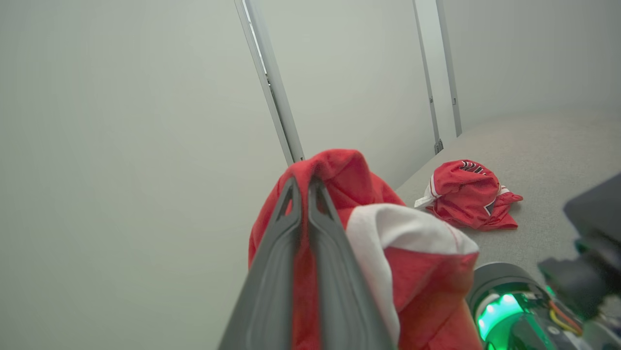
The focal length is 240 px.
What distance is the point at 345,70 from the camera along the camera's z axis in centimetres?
92.2

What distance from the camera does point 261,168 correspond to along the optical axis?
69.8 cm

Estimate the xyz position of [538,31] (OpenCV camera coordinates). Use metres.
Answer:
(0.896, -0.537, 0.879)

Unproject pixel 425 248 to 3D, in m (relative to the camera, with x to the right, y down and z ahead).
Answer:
(0.045, 0.032, 0.092)

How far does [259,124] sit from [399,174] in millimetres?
828

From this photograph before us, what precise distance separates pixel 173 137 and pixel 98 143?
13.8 centimetres

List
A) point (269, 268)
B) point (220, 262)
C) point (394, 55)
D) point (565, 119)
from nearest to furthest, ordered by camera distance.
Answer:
point (269, 268) < point (220, 262) < point (565, 119) < point (394, 55)

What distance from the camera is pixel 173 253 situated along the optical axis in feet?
1.791

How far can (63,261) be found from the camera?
41.7 cm

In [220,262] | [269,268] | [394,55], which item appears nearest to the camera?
[269,268]

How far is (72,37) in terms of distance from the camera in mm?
418

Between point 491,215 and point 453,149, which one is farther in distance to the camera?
point 453,149

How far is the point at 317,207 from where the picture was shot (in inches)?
3.38

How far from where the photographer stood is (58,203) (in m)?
0.414

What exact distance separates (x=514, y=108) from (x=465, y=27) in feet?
1.431

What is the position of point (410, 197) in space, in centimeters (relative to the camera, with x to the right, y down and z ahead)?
(25.9, 7.7, 61.6)

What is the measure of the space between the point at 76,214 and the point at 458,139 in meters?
1.150

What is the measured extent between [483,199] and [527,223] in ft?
0.298

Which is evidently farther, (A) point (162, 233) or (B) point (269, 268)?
(A) point (162, 233)

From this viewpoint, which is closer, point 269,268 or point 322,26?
point 269,268

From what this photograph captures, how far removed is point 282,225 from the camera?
0.077 metres

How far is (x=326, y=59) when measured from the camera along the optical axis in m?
0.853

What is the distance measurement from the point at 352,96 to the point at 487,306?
914mm
